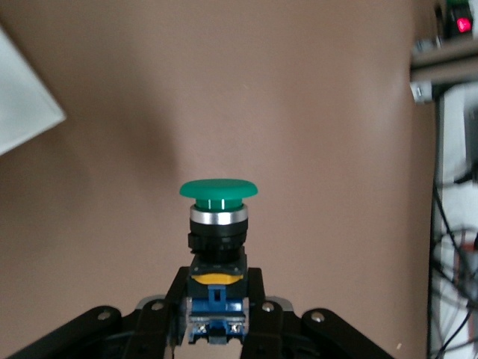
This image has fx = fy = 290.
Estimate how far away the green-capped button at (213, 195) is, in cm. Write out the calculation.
Physical size: about 3.4 cm
Opposite edges: (181, 195), (255, 195)
Apparent size = 255 - 181 = 74 px
Depth = focal length * physical size / apparent size = 290 * 3.4 / 74 = 13.3 cm
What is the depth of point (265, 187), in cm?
37.2
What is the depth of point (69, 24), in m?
0.28
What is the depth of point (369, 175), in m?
0.41
